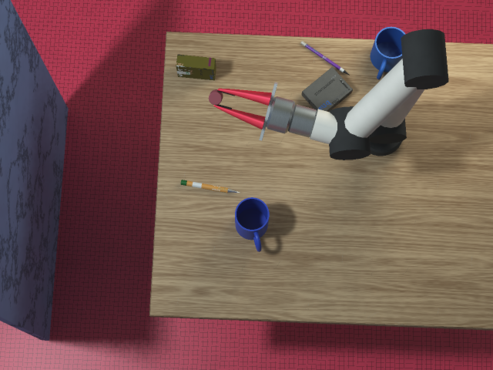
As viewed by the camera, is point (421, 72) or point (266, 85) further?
point (266, 85)

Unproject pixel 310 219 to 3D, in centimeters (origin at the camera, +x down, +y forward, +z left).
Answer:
(7.5, 229.1, -14.0)

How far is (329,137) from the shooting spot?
201.0cm

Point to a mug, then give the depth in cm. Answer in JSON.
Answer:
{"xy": [387, 49], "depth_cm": 237.8}

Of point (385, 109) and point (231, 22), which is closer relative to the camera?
point (385, 109)

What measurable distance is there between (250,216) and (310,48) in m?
0.411

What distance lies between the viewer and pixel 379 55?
7.534ft

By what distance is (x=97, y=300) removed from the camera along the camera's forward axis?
9.534 ft

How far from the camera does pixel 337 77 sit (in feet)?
7.672

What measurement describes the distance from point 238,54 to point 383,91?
548 mm

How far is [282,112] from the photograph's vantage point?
2.000 meters

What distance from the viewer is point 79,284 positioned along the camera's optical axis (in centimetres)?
291.6

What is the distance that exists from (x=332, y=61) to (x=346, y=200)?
1.060 ft

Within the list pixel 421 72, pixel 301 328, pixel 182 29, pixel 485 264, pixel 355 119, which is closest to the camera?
pixel 421 72

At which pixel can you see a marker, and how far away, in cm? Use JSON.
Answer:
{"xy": [207, 186], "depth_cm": 229.5}

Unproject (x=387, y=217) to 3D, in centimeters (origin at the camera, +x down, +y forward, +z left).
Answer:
(7.1, 229.3, -30.6)

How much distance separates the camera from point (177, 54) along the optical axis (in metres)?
2.300

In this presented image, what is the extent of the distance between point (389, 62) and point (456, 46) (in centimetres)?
18.3

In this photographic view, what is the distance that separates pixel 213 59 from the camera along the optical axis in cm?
229.7
